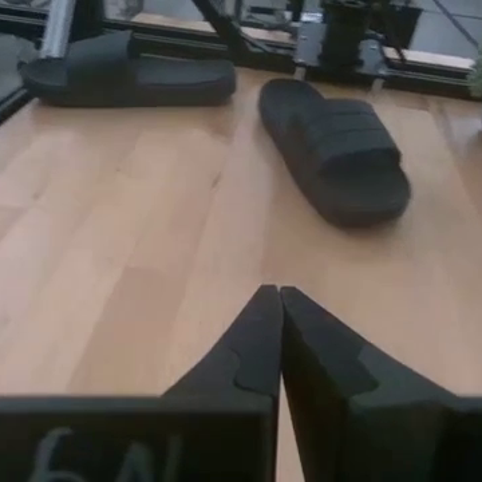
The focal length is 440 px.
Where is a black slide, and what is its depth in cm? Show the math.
Position in the image: (330, 134)
Opposite edges: (290, 173), (380, 123)
Size in pixels = √((380 − 290)² + (173 − 123)²) = 103 px
Real size ≈ 8.8 cm
Distance = focal length × real size / size in pixels = 440 × 8.8 / 103 = 37.6 cm
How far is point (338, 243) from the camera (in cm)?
34.6
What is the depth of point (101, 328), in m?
0.269
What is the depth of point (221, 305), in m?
0.289
